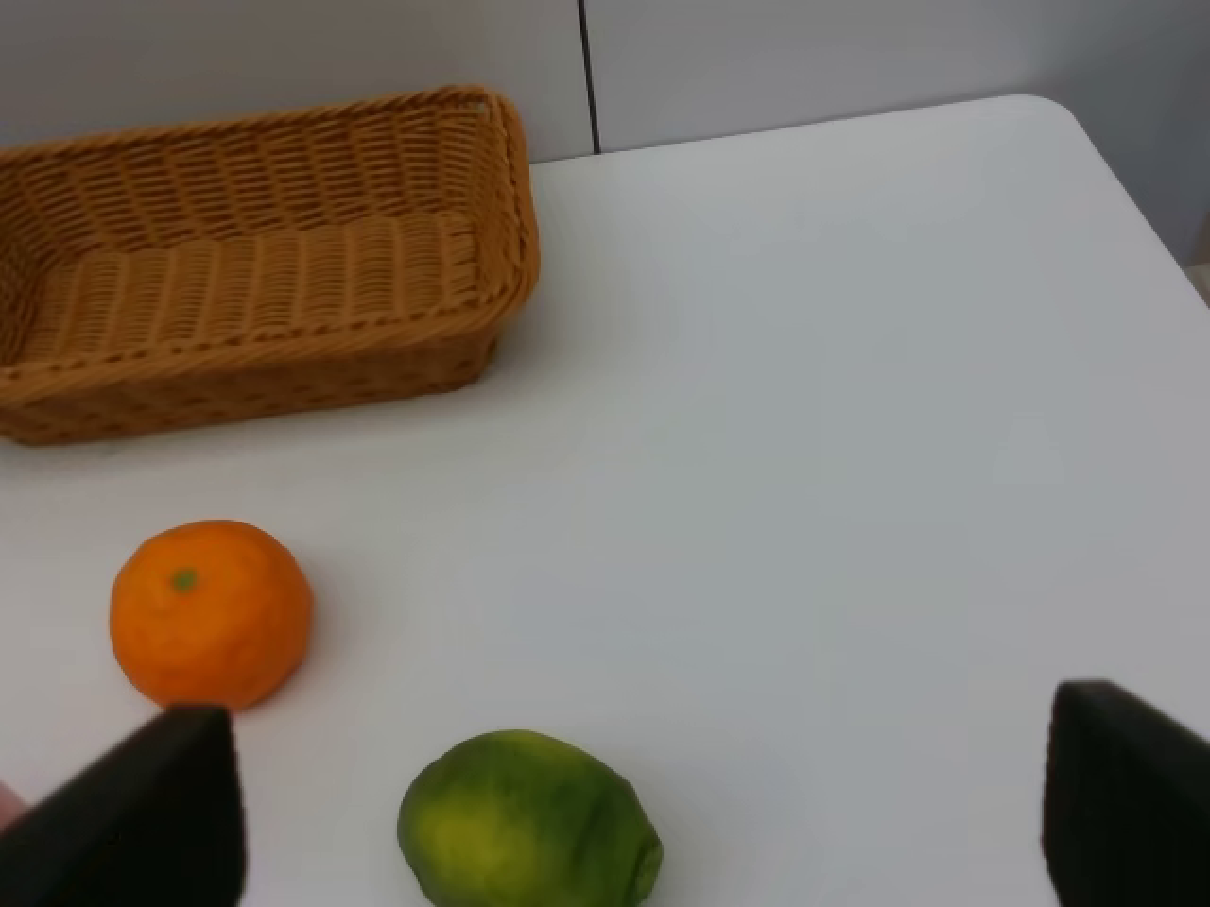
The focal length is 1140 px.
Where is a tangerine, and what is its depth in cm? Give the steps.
Position in the image: (210, 613)
Edges: (111, 609), (313, 620)
Apparent span = √((313 − 111)² + (620 − 609)²) = 202 px
Actual span ≈ 7.2 cm
Depth = focal length × actual span ÷ apparent span = 1140 × 7.2 ÷ 202 = 40.6 cm
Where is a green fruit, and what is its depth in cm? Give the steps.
Position in the image: (532, 822)
Edges: (399, 818), (647, 818)
Apparent span = 647 − 399 = 248 px
Actual span ≈ 7.6 cm
Depth = focal length × actual span ÷ apparent span = 1140 × 7.6 ÷ 248 = 34.9 cm
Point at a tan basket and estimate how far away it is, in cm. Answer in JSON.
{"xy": [267, 284], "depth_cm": 61.0}
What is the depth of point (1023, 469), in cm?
47.3
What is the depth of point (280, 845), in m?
0.396
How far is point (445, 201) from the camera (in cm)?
64.3
